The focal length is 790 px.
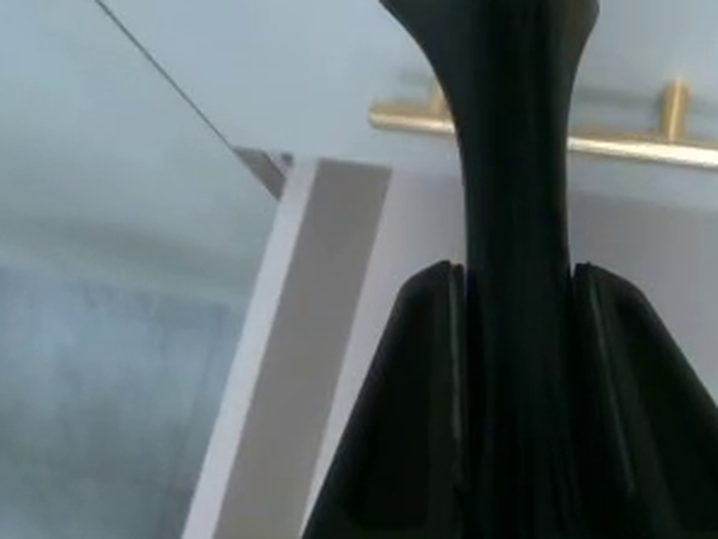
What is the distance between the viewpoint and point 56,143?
0.554 metres

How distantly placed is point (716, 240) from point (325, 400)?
31.4 centimetres

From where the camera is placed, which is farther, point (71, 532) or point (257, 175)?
point (71, 532)

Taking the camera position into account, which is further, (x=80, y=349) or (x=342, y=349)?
(x=80, y=349)

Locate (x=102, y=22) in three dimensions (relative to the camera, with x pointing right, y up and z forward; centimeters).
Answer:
(-11.6, 11.3, 38.7)

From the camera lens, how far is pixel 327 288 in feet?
1.861

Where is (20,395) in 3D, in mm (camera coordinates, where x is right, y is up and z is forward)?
(-449, -171, 1120)

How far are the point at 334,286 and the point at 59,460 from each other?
662mm

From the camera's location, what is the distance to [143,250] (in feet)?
2.559

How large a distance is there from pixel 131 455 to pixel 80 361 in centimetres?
15.3

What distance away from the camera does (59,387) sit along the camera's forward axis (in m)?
1.105

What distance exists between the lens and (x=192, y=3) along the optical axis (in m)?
0.351

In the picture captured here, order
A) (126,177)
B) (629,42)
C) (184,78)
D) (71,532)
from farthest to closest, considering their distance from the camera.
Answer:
(71,532), (126,177), (184,78), (629,42)

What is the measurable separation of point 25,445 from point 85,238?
0.448 m

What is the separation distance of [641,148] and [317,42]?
0.149 meters

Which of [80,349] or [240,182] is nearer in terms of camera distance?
[240,182]

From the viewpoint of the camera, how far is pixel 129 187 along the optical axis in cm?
60.6

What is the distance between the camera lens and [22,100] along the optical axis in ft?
1.630

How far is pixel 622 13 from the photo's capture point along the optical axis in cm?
28.6

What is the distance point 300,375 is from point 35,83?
0.239 metres

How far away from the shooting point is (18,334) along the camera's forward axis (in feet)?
3.765

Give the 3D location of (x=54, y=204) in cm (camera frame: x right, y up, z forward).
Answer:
(-25.0, 5.3, 69.9)

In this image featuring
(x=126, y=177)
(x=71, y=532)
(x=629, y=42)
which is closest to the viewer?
(x=629, y=42)
